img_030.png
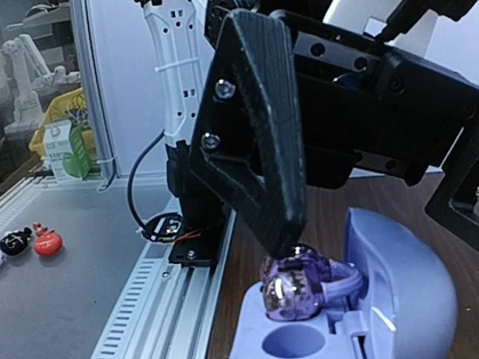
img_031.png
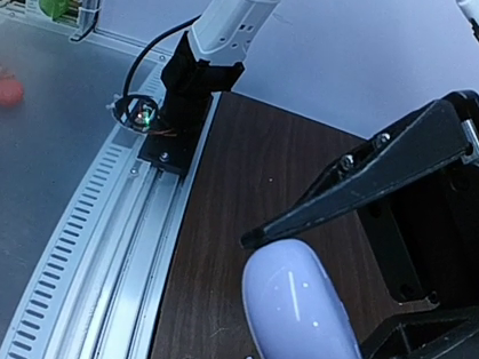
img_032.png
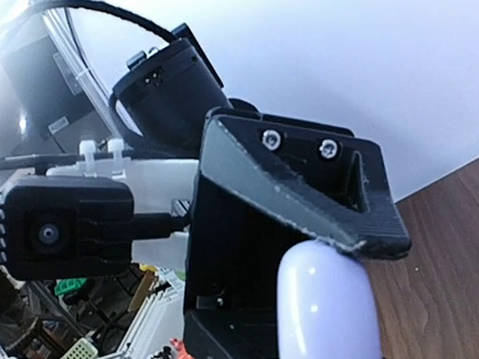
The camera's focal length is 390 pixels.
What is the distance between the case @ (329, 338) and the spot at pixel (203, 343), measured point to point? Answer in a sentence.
They're about 8.0 cm apart.
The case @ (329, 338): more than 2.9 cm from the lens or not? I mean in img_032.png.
Yes
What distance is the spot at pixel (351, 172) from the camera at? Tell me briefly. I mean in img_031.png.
Looks like 11.0 cm.
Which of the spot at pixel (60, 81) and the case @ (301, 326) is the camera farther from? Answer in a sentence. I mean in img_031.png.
It would be the spot at pixel (60, 81).
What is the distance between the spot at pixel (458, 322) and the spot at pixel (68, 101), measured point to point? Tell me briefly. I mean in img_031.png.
About 55.2 cm, straight-line.
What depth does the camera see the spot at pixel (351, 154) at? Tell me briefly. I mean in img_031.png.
About 15.5 cm.
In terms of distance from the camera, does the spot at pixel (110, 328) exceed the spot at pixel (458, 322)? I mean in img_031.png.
Yes
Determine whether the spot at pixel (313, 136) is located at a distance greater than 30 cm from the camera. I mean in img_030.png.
No
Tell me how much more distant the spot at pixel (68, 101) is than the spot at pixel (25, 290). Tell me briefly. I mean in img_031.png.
About 20.5 cm.
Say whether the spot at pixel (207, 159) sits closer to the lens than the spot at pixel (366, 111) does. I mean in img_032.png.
Yes
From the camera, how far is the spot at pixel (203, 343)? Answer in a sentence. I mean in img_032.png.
Its depth is about 13.2 cm.
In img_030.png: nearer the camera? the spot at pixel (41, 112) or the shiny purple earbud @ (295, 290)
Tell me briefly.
The shiny purple earbud @ (295, 290), it seems.
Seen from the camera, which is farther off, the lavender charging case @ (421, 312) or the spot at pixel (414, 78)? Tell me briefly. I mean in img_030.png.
Looks like the spot at pixel (414, 78).
